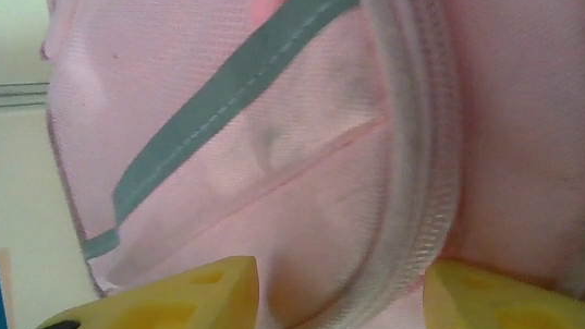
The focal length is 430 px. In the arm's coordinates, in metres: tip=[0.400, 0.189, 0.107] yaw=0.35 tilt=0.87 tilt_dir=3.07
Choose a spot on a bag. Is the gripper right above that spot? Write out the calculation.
Bag: at (425, 190)
Going straight down, the gripper lands at: (341, 278)
Offset right in the image ≈ 0.022 m
Offset up in the image ≈ 0.025 m
Image right, in the arm's axes = (cos(yaw), sin(yaw)) = (cos(0.35), sin(0.35)) = (0.939, 0.343)
Image up, in the arm's axes = (-sin(yaw), cos(yaw)) = (-0.343, 0.939)
Move = offset right · image right + offset up · image up = 0.022 · (0.939, 0.343) + 0.025 · (-0.343, 0.939) = (0.012, 0.031) m
New position = tip + move = (0.400, 0.189) + (0.012, 0.031) = (0.412, 0.220) m
Length of the move = √(0.012² + 0.031²) = 0.033 m
Lined up (within 0.02 m)? 0.033 ≥ 0.02, so no
